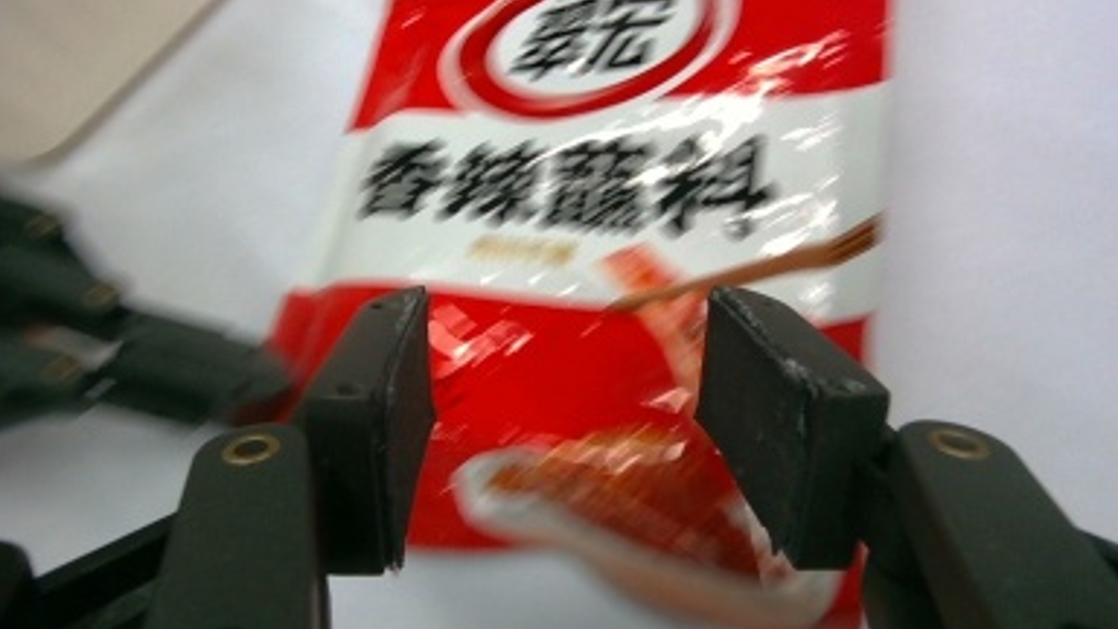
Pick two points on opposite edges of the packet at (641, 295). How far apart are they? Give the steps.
True size ≈ 15.5 cm
Endpoints: (304, 277), (871, 308)
Apparent size = √((871 − 304)² + (308 − 277)²) = 568 px
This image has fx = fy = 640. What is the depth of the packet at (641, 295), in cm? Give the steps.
Depth = focal length × true size / apparent size = 640 × 15.5 / 568 = 17.5 cm
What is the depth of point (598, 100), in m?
0.18
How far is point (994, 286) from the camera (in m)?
0.15
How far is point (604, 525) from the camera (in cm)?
13.8
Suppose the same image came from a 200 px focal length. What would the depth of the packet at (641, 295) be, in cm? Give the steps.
Depth = focal length × true size / apparent size = 200 × 15.5 / 568 = 5.5 cm
